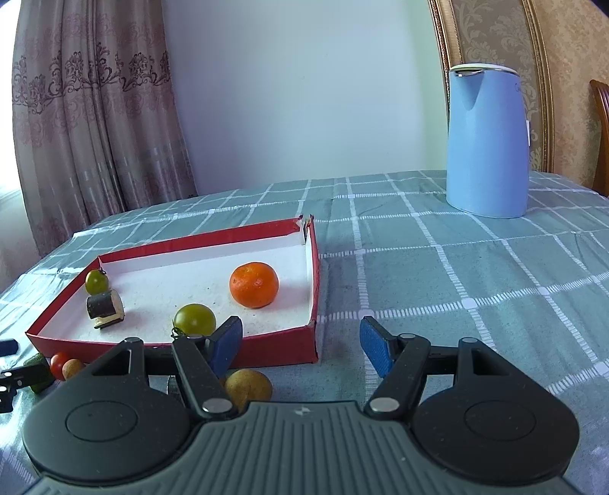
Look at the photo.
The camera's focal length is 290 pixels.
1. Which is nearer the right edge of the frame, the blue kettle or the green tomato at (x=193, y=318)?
The blue kettle
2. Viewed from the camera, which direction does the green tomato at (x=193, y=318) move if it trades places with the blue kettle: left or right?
Right
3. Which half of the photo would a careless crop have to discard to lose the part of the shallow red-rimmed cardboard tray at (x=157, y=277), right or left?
Left
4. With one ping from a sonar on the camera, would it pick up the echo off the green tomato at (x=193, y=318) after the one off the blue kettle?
No
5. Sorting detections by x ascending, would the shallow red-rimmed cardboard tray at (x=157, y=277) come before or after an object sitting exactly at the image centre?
Before
